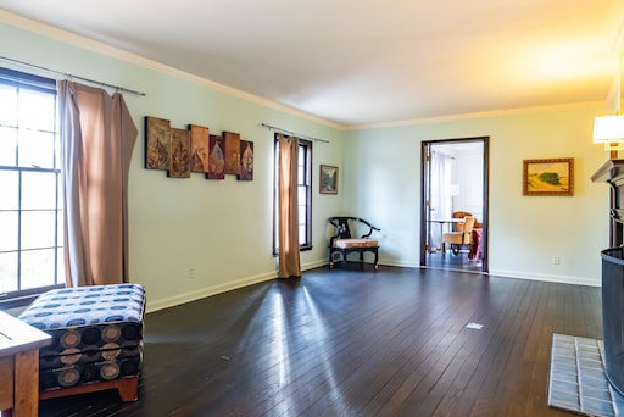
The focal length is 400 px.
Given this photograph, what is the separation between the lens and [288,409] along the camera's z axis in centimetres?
218

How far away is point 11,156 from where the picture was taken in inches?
123

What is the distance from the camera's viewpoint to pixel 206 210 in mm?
4638

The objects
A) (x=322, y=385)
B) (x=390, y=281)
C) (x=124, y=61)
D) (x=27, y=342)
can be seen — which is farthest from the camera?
(x=390, y=281)

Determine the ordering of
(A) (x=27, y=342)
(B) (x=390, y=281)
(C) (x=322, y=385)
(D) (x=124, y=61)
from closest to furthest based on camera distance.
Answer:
(A) (x=27, y=342)
(C) (x=322, y=385)
(D) (x=124, y=61)
(B) (x=390, y=281)

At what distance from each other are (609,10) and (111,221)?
4.23m

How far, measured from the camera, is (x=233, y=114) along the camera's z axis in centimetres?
497

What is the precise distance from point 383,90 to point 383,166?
87.6 inches

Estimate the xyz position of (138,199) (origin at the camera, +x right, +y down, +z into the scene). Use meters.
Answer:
(-1.69, -0.09, 3.91)

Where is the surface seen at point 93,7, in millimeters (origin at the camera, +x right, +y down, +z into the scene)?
(-1567, -1439, 2875)

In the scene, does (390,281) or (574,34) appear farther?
(390,281)

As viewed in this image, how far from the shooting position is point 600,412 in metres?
2.12

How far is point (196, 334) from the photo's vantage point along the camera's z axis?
131 inches

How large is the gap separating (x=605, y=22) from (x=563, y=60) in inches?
32.7

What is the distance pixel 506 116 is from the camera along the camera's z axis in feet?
19.4

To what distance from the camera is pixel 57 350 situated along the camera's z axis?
2171 mm

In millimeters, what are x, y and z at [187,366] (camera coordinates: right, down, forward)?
(-845, 1069, 2729)

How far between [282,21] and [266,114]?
2516 millimetres

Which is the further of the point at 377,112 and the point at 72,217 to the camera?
the point at 377,112

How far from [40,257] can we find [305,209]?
12.5 feet

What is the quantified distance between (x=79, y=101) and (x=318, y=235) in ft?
13.7

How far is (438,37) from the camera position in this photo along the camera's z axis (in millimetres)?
3255

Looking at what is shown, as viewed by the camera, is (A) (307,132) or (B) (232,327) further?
(A) (307,132)
